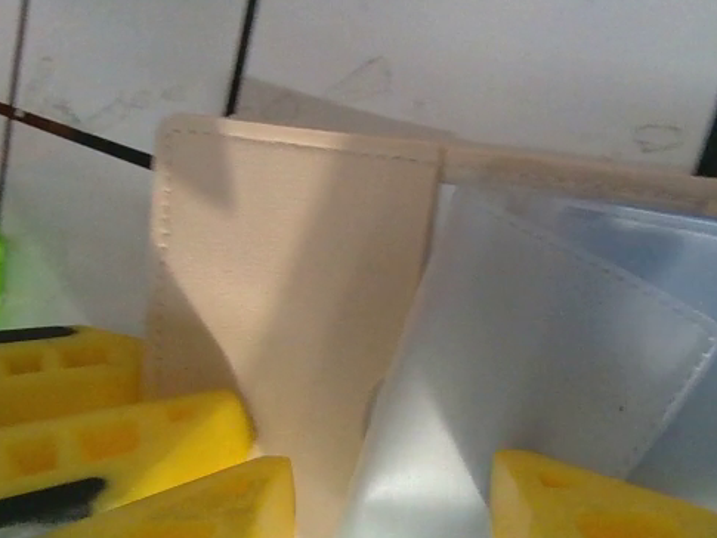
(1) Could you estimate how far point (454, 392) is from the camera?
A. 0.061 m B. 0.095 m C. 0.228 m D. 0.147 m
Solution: B.
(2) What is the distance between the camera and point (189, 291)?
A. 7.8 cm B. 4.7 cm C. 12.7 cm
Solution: C.
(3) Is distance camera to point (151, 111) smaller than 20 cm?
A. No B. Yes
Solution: B.
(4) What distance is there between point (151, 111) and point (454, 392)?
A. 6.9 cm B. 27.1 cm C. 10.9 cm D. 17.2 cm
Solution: C.
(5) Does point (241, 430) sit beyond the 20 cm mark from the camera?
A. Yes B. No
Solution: B.
